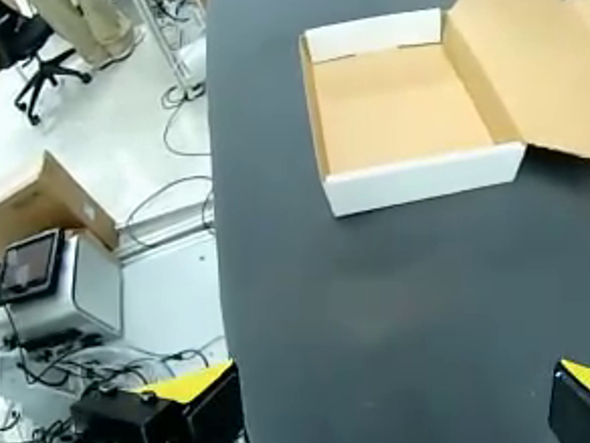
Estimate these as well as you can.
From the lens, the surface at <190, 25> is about 2.1 meters away.
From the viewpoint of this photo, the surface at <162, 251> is 1.2 meters away.
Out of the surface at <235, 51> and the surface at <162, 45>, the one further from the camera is the surface at <162, 45>.
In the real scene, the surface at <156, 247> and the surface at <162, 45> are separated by 0.8 meters, point to point.
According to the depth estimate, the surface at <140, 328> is 1.1 meters from the camera.
